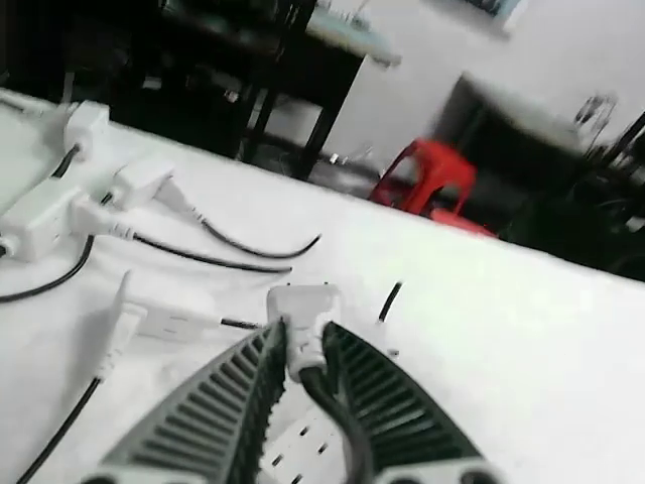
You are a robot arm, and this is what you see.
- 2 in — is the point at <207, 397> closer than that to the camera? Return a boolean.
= False
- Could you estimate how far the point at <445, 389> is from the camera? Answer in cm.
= 29.8
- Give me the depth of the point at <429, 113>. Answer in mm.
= 1778
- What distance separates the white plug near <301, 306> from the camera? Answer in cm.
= 13.5
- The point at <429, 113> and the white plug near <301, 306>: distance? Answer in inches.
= 70.0
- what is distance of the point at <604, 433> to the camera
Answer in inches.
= 13.1
